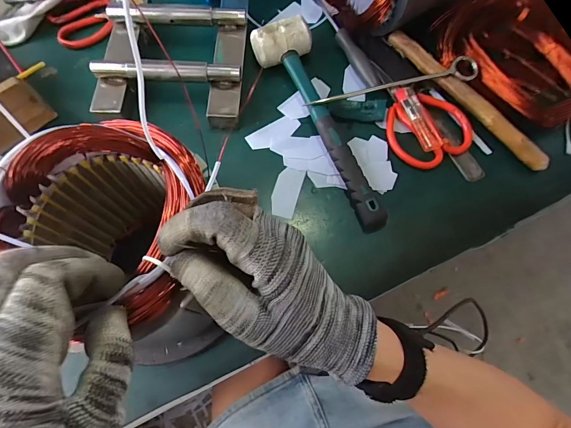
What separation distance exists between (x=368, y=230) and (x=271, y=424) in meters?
0.297

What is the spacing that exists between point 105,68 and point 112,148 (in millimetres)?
240

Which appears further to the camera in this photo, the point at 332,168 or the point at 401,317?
the point at 401,317

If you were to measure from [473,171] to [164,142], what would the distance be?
13.73 inches

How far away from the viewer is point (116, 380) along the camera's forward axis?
154 mm

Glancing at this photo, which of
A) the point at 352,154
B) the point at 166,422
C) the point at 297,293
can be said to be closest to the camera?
the point at 297,293

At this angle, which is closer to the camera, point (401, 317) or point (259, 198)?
point (259, 198)

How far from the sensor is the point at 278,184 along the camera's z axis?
1.315ft

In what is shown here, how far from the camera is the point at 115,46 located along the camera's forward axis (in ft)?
1.449

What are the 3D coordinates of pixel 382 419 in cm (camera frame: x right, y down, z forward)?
(12.5, 26.5, 43.9)

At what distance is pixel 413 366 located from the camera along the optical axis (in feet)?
0.769

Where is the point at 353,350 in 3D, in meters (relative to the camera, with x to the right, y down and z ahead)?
(0.042, 0.083, 0.207)

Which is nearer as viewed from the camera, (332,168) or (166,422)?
(332,168)

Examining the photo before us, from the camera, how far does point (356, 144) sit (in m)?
0.411

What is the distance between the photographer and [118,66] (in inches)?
15.96

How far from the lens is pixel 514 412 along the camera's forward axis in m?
0.263

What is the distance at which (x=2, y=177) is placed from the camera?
0.697 feet

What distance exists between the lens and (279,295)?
7.24 inches

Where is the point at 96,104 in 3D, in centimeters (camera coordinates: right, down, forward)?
(-22.8, -13.2, 41.0)

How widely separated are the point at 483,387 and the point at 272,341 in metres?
0.191

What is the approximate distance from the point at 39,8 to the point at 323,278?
552mm

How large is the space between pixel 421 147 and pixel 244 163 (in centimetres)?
21.1

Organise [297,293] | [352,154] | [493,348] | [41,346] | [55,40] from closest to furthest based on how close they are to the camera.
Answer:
[41,346], [297,293], [352,154], [55,40], [493,348]
